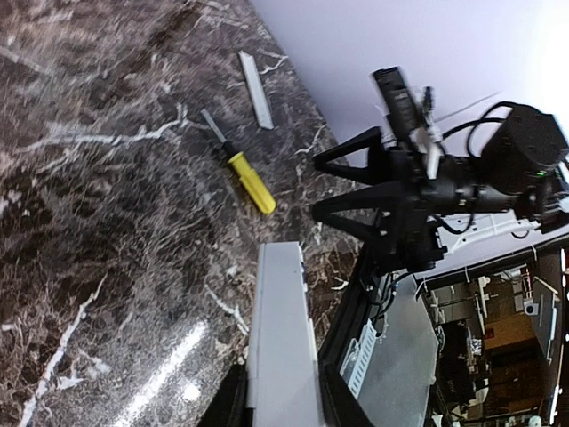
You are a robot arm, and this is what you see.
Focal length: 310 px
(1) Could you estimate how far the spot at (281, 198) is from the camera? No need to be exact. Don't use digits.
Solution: forty-two centimetres
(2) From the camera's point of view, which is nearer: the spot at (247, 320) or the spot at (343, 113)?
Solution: the spot at (247, 320)
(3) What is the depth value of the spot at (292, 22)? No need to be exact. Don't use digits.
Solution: sixty-three centimetres
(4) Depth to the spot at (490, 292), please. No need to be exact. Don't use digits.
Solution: three hundred forty-one centimetres
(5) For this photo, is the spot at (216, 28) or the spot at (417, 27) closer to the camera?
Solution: the spot at (216, 28)
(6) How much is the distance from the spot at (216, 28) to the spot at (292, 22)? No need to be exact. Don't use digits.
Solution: twenty-nine centimetres
